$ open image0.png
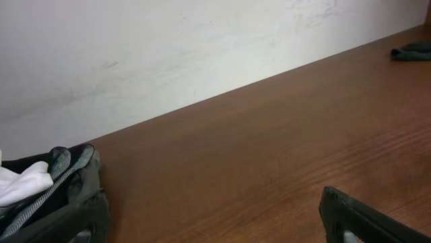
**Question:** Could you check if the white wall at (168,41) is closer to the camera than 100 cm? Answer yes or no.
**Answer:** yes

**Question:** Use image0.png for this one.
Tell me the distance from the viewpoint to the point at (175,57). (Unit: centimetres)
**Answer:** Looking through the camera, the point at (175,57) is about 57.6 cm away.

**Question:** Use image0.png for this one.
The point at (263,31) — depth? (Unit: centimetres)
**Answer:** Judging by eye, the point at (263,31) is 62.5 cm from the camera.

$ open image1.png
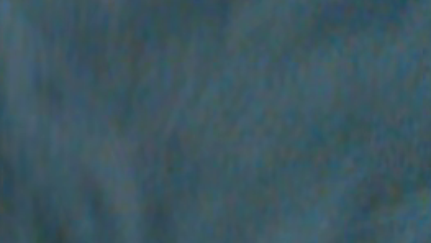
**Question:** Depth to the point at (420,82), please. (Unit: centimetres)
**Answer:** The camera depth at the point at (420,82) is 13.6 cm.

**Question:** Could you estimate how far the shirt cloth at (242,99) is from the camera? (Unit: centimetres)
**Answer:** The shirt cloth at (242,99) lies at roughly 12.5 cm from the camera.

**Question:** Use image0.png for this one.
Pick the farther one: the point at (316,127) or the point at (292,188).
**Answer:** Between the point at (316,127) and the point at (292,188), the greater distance from the camera belongs to the point at (316,127).

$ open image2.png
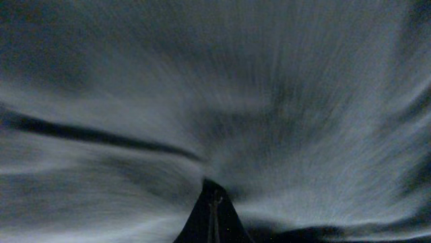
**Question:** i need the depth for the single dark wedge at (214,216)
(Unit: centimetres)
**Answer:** Along the camera's viewing axis, the single dark wedge at (214,216) is 7.0 cm out.

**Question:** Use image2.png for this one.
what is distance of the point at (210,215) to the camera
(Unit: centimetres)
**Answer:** The distance from the camera to the point at (210,215) is 7.0 cm.

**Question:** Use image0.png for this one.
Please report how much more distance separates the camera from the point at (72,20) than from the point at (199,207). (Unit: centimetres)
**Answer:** Compared with the point at (199,207), the point at (72,20) is farther from the lens by 16.1 cm.

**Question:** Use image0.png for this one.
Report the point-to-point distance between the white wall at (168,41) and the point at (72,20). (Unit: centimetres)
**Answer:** In the real scene, the white wall at (168,41) and the point at (72,20) are separated by 21.0 cm, point to point.

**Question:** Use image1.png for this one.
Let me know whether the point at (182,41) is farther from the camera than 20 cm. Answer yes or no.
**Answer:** no

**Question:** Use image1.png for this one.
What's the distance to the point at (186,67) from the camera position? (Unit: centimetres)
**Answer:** From where the picture was taken, the point at (186,67) is about 12.3 cm away.

